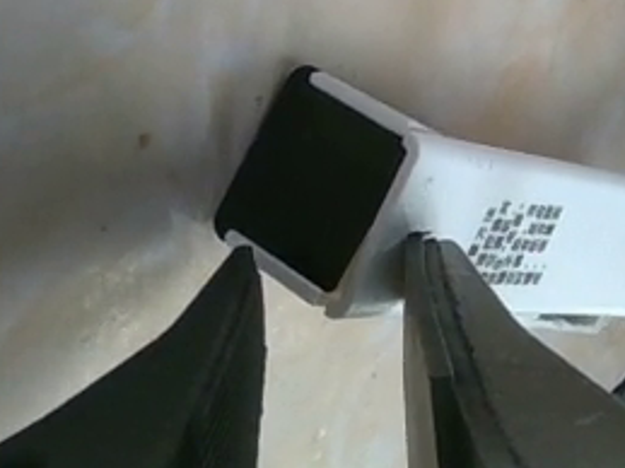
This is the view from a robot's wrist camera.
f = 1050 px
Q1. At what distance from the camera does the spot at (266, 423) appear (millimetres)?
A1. Roughly 200 mm from the viewpoint.

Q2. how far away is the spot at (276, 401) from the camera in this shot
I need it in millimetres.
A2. Maybe 199 mm.

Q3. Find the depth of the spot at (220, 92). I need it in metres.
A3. Looks like 0.144 m.

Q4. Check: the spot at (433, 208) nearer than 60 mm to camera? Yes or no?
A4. No.

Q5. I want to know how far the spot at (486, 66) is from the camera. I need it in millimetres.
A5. 203 mm, roughly.

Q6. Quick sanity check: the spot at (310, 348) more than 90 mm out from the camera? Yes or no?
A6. Yes.

